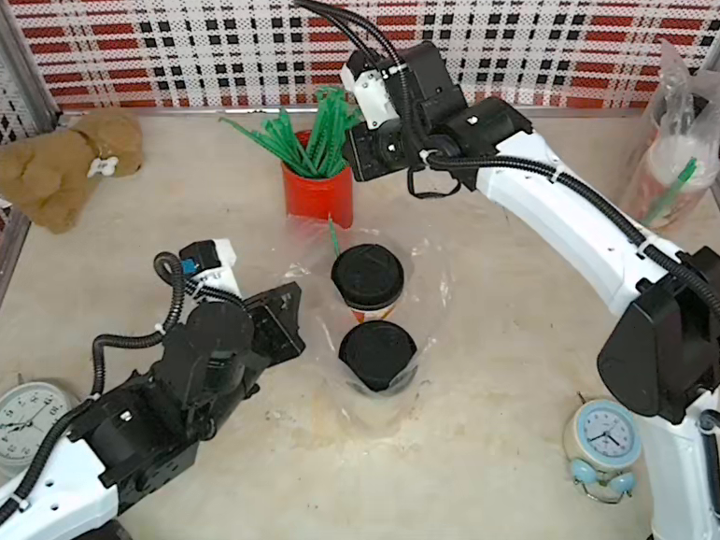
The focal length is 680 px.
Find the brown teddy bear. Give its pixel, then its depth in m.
(112, 140), 1.053 m
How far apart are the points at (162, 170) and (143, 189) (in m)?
0.044
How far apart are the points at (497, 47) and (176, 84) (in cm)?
57.7
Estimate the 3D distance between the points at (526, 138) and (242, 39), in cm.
67.7
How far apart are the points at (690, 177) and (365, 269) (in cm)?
43.8
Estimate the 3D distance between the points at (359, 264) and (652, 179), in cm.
42.5
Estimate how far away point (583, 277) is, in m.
0.581
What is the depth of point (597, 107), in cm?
125.9
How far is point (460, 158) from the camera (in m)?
0.631
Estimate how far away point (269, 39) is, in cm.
117.4
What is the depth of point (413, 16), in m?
1.138
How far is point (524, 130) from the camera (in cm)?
62.8
